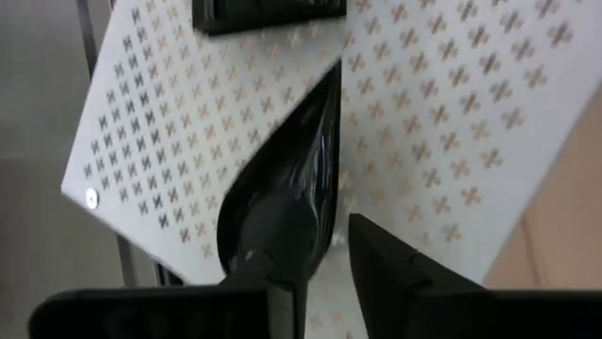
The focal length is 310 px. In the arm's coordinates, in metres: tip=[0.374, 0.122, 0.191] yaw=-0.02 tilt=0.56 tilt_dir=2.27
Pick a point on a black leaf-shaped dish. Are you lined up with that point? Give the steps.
Black leaf-shaped dish: pixel (287, 188)
Where the gripper would land: (339, 223)
Error right in the image ≈ -0.019 m
Error up in the image ≈ 0.014 m
Image right, in the arm's axes = (cos(yaw), sin(yaw)) = (cos(-0.02), sin(-0.02)) = (1.000, -0.020)
Image up, in the arm's axes = (-sin(yaw), cos(yaw)) = (0.020, 1.000)
Move = error right · image right + error up · image up = -0.019 · (1.000, -0.020) + 0.014 · (0.020, 1.000) = (-0.019, 0.014) m
New position = tip + move = (0.374, 0.122) + (-0.019, 0.014) = (0.355, 0.136) m
Distance to move = √((-0.019)² + 0.014²) = 0.024 m
Lined up (within 0.02 m)? 0.024 ≥ 0.02, so no
